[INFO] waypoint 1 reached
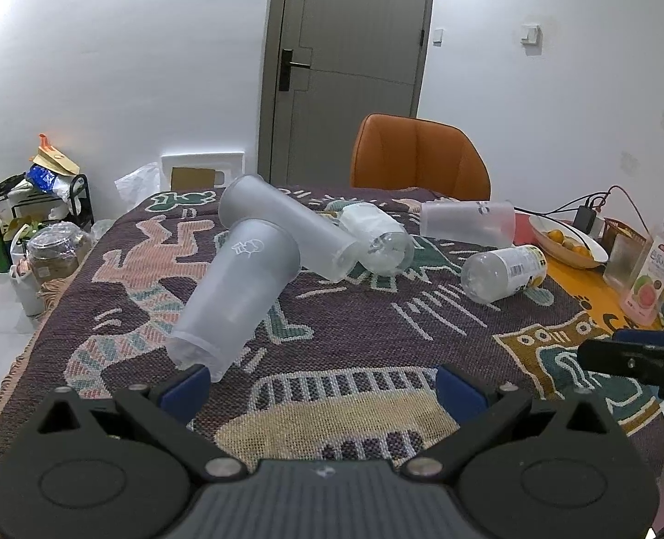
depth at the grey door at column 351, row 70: 62.2 in
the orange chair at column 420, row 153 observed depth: 37.9 in
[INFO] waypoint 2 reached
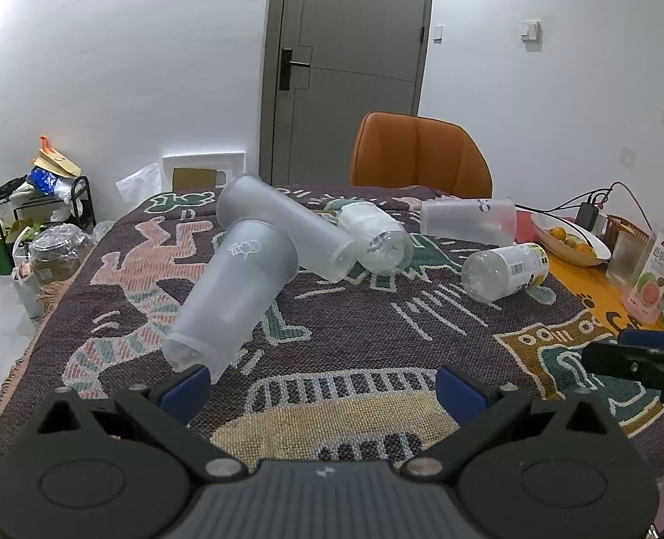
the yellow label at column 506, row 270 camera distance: 13.8 in
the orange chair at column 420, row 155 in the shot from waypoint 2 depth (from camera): 37.7 in
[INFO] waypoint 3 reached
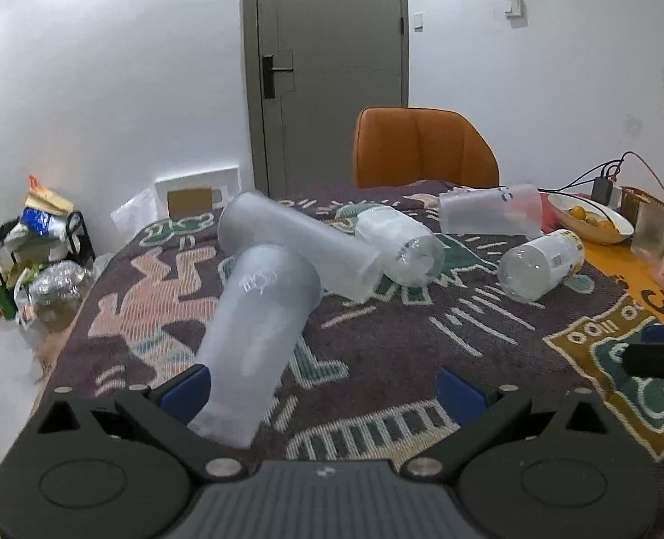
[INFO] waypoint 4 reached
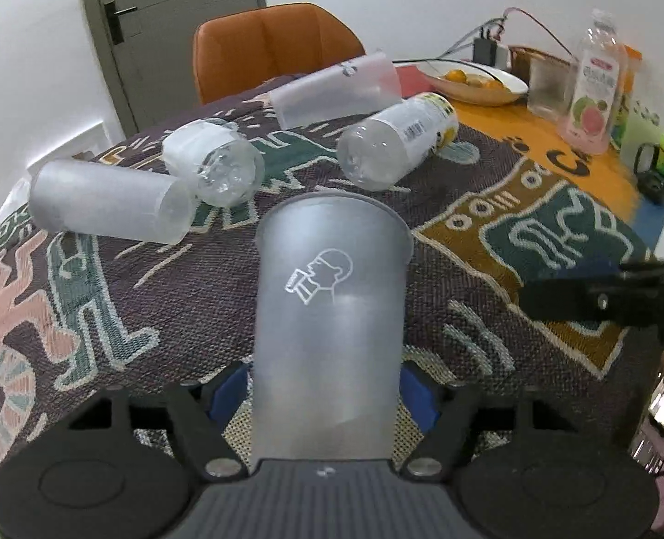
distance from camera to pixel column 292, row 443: 4.1 in
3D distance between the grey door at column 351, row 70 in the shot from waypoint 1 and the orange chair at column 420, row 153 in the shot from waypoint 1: 37.2 in
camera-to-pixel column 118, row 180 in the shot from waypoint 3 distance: 57.7 in
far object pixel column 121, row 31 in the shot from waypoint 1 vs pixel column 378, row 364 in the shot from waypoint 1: pixel column 121, row 31 in the shot from waypoint 1
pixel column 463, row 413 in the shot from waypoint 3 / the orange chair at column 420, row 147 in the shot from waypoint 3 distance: 36.2 in
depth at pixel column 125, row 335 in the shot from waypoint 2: 10.8 in
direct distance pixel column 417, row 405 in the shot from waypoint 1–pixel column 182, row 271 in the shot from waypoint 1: 11.3 in
